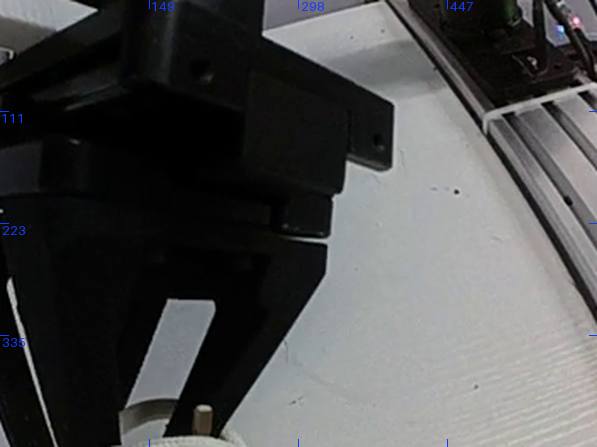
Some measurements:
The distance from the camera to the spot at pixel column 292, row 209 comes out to 4.5 in.
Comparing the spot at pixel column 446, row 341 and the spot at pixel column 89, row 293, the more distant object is the spot at pixel column 446, row 341.
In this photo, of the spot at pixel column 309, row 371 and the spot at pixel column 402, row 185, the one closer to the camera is the spot at pixel column 309, row 371.
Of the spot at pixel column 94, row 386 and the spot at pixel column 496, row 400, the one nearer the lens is the spot at pixel column 94, row 386.
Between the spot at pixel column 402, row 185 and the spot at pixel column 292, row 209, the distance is 9.7 in.
